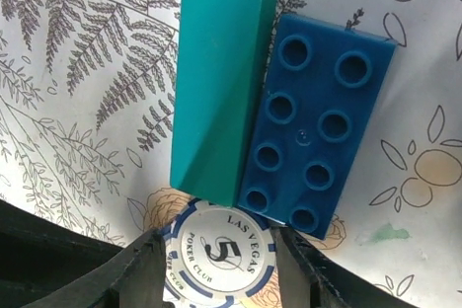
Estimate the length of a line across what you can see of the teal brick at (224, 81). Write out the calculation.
Actual size ≈ 2.6 cm
Edges: (176, 75), (261, 87)
Apparent size = sqrt((261 - 176)^2 + (87 - 75)^2) = 86 px
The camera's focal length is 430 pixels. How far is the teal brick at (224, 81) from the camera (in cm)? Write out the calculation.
Depth = focal length * actual size / apparent size = 430 * 2.6 / 86 = 13.0 cm
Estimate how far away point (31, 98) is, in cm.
18.6
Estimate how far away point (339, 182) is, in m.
0.128
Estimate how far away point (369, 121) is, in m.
0.125
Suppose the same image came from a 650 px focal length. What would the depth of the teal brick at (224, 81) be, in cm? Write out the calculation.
Depth = focal length * actual size / apparent size = 650 * 2.6 / 86 = 19.7 cm
